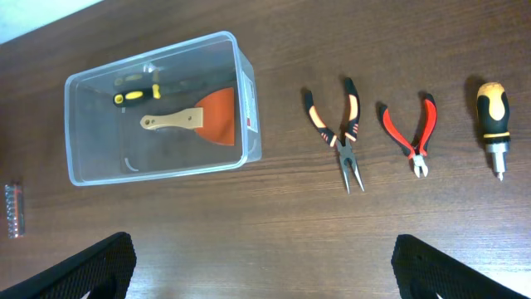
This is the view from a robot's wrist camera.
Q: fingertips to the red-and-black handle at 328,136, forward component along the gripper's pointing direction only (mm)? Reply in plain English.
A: Projected onto the approach axis, the distance from the fingertips to the red-and-black handle at 328,136 comes to 295 millimeters.
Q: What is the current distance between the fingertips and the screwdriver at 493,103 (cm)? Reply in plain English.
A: Distance from the claw tips to the screwdriver at 493,103 is estimated at 37 centimeters.
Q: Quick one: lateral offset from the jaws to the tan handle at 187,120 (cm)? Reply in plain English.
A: The lateral move that lines the hand up with the tan handle at 187,120 is 13 centimeters to the left.
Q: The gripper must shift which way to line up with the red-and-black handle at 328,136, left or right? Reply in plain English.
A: Relative to the gripper, the red-and-black handle at 328,136 is on the right.
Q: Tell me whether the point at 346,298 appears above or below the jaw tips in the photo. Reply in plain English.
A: In the photo, the point at 346,298 is below the jaw tips.
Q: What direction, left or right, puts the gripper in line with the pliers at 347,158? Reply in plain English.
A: Relative to the gripper, the pliers at 347,158 is on the right.
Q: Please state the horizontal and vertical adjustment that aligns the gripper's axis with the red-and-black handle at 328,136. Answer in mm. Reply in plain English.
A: The sideways and vertical offset from the gripper's axis to the red-and-black handle at 328,136 is 94 millimeters to the right and 76 millimeters down.
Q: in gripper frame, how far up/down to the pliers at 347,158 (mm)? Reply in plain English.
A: The up/down move of the end effector in its own frame that lines it up with the pliers at 347,158 is 102 millimeters down.
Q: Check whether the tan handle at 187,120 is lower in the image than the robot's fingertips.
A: No.
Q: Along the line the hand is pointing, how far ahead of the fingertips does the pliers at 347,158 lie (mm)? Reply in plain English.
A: The approach depth from the fingertips to the pliers at 347,158 is about 277 millimeters.
